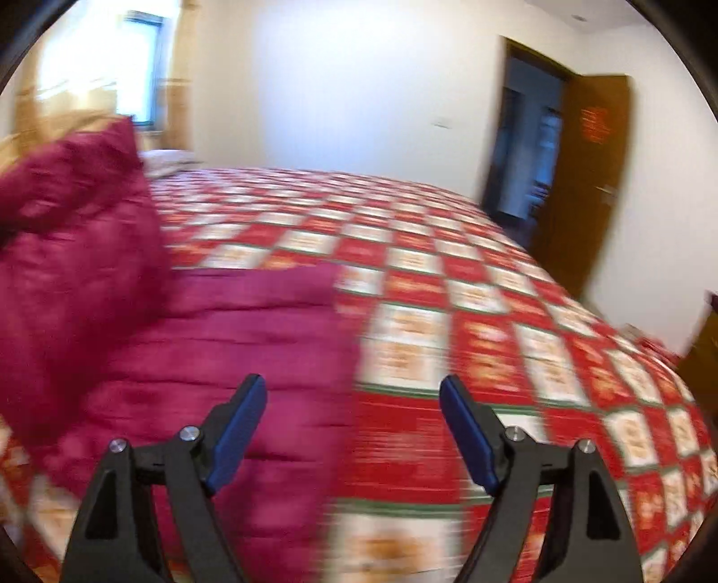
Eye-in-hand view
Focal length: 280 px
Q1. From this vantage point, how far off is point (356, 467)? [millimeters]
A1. 176 mm

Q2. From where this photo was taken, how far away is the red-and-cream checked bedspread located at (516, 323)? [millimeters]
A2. 339 mm

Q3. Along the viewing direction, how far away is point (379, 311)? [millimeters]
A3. 341 mm

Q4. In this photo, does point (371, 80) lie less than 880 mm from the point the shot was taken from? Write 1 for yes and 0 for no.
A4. 0

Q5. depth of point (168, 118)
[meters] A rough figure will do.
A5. 1.29 m

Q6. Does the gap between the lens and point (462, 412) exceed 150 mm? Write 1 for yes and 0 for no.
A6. 0

